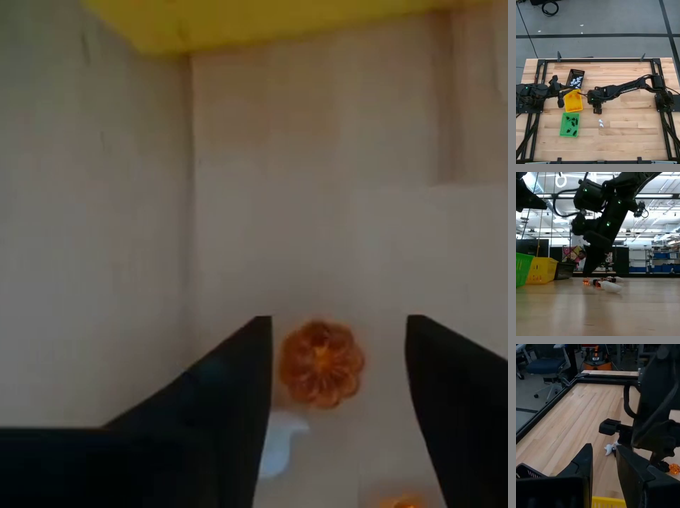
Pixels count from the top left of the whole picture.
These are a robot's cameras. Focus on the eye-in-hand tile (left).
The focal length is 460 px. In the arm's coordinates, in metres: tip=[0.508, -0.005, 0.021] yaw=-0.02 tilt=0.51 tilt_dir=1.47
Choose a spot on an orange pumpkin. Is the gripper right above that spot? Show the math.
Orange pumpkin: at (322, 363)
Going straight down, the gripper lands at: (326, 332)
Offset right in the image: about -0.002 m
Offset up in the image: about -0.008 m
Image right, in the arm's axes = (cos(yaw), sin(yaw)) = (cos(-0.02), sin(-0.02)) = (1.000, -0.020)
Image up, in the arm's axes = (-sin(yaw), cos(yaw)) = (0.020, 1.000)
Move = offset right * image right + offset up * image up = -0.002 * (1.000, -0.020) + (-0.008) * (0.020, 1.000) = (-0.002, -0.008) m
Target = tip + move = (0.508, -0.005) + (-0.002, -0.008) = (0.506, -0.013) m
Length of the move = sqrt((-0.002)^2 + (-0.008)^2) = 0.008 m
Lined up (within 0.02 m)? 0.008 < 0.02, so yes
